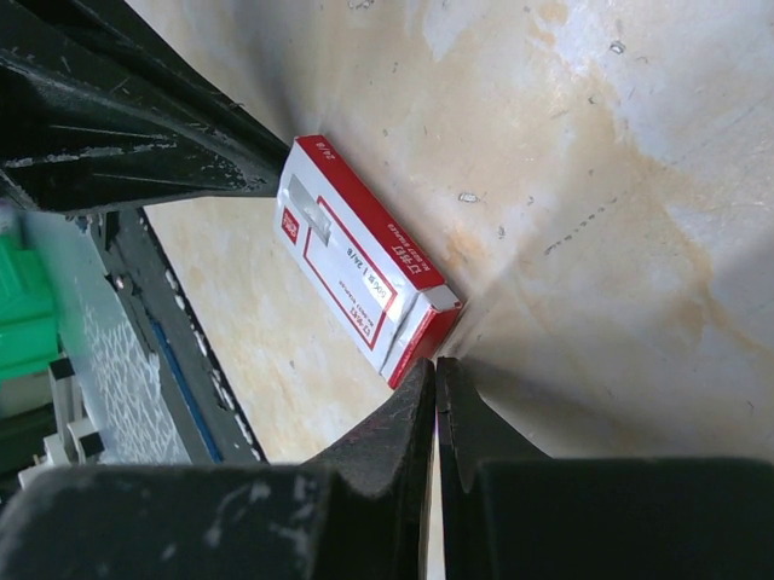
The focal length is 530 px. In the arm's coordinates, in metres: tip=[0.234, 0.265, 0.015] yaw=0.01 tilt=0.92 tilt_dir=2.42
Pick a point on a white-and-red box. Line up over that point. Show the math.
White-and-red box: pixel (371, 272)
Going straight down, the gripper lands at: (448, 361)
Error right in the image: about -0.018 m
Error up in the image: about 0.026 m
Image right, in the arm's axes = (cos(yaw), sin(yaw)) = (cos(0.01), sin(0.01)) = (1.000, 0.010)
Image up, in the arm's axes = (-sin(yaw), cos(yaw)) = (-0.010, 1.000)
Move = error right * image right + error up * image up = -0.018 * (1.000, 0.010) + 0.026 * (-0.010, 1.000) = (-0.018, 0.026) m
Goal = tip + move = (0.234, 0.265) + (-0.018, 0.026) = (0.216, 0.291) m
Distance to move = sqrt((-0.018)^2 + 0.026^2) = 0.032 m
Lined up already (within 0.02 m)? 0.032 >= 0.02, so no
